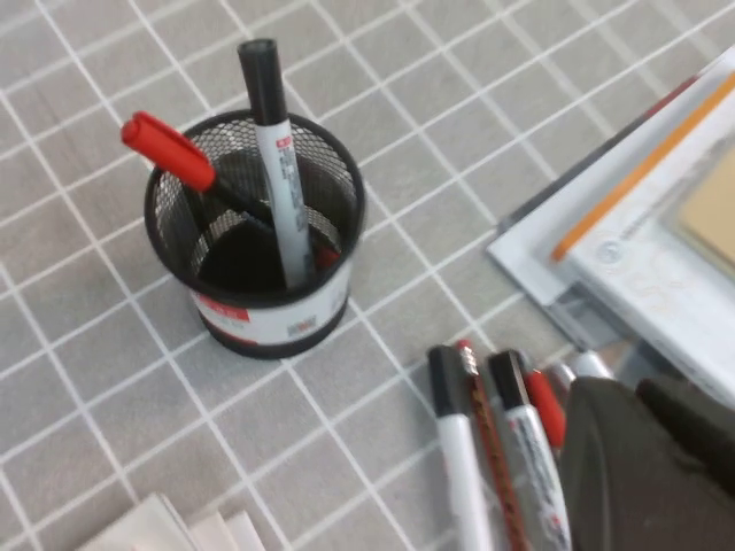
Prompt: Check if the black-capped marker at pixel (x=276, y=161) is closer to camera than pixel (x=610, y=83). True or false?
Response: true

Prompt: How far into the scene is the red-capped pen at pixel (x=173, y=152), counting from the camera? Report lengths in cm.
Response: 27.9 centimetres

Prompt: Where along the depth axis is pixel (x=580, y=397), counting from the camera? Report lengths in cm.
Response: 10.7 centimetres

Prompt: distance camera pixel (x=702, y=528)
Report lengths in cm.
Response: 6.8 centimetres

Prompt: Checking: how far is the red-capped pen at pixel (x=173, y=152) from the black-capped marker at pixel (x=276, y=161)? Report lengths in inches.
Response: 1.6 inches

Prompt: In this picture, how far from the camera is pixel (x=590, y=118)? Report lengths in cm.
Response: 42.5 centimetres

